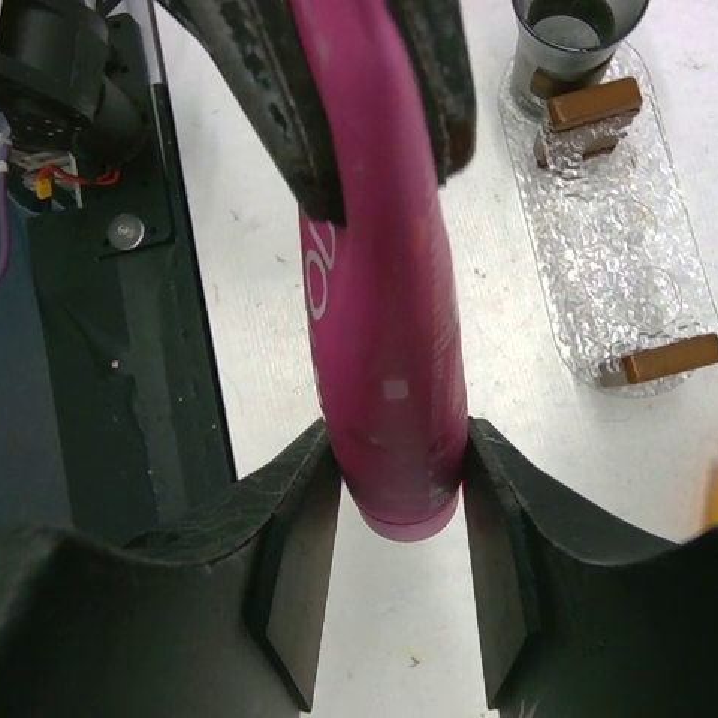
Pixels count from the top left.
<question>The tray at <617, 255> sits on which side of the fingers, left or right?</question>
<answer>right</answer>
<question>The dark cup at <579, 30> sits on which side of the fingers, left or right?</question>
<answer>right</answer>
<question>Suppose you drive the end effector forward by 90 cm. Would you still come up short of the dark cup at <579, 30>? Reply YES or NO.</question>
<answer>NO</answer>
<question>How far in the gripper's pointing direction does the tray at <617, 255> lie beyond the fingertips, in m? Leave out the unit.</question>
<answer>0.262</answer>
